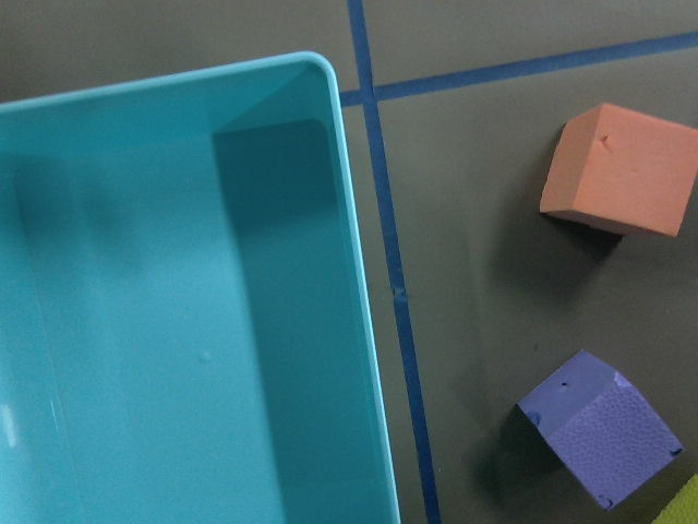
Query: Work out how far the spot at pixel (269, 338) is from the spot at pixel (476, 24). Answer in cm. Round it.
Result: The spot at pixel (269, 338) and the spot at pixel (476, 24) sit about 26 cm from each other.
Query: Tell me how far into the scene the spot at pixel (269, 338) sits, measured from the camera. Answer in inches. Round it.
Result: From where the picture was taken, the spot at pixel (269, 338) is about 14 in away.
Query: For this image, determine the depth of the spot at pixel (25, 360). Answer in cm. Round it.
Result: The spot at pixel (25, 360) appears at a camera distance of 35 cm.
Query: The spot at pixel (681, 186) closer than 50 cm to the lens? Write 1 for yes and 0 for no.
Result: 1
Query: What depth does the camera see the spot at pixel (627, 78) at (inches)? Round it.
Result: Relative to the camera, the spot at pixel (627, 78) sits at a depth of 13 in.
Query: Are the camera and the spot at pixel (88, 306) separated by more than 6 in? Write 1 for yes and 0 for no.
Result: 1
